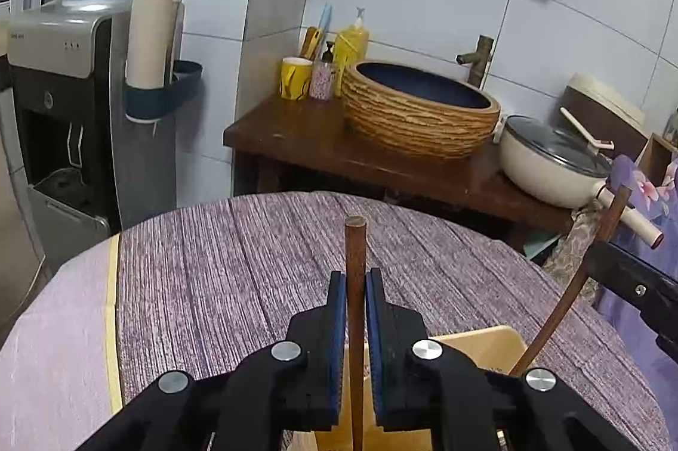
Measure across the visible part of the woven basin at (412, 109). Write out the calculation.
Real size ≈ 33.7 cm
Edges: (342, 88), (490, 135)
Apparent size = √((490 − 342)² + (135 − 88)²) = 155 px
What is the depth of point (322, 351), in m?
0.081
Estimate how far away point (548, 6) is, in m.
0.891
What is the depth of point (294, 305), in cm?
38.2
